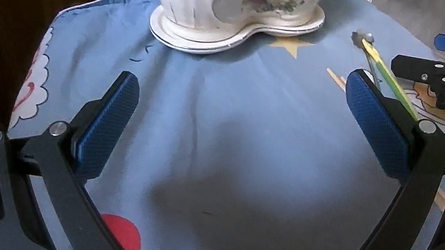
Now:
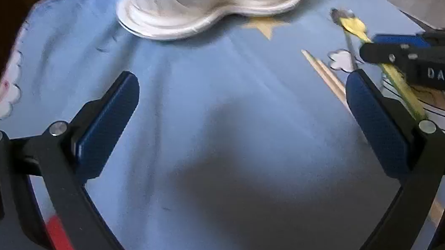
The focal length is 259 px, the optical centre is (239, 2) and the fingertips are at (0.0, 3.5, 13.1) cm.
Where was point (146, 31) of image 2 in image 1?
[180, 44]
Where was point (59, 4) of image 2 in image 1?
[87, 12]
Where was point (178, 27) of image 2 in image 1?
[212, 42]
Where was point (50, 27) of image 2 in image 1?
[79, 33]
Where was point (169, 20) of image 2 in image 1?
[204, 34]
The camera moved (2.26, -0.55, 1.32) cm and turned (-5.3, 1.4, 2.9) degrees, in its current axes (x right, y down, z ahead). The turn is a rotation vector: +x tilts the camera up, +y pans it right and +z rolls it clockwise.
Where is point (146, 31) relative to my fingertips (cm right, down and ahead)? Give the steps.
Match in image 1: (180, 44)
Lens distortion: too large to triangulate
Estimated depth ≈ 19.7 cm
Right of the camera ≈ -7.5 cm
Down from the camera ≈ 2.3 cm
Offset = (right, down, depth) - fingertips = (-7.5, 2.3, 19.7) - (0.0, 3.5, 13.1) = (-7.5, -1.2, 6.6) cm
Is that point where the fingertips would close? no
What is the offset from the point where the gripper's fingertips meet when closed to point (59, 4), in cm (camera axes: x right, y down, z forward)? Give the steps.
Match in image 1: (87, 12)
Lens distortion: too large to triangulate
Estimated depth ≈ 23.3 cm
Right of the camera ≈ -19.7 cm
Down from the camera ≈ 0.2 cm
Offset = (right, down, depth) - fingertips = (-19.7, 0.2, 23.3) - (0.0, 3.5, 13.1) = (-19.7, -3.3, 10.2) cm
Is that point where the fingertips would close? no
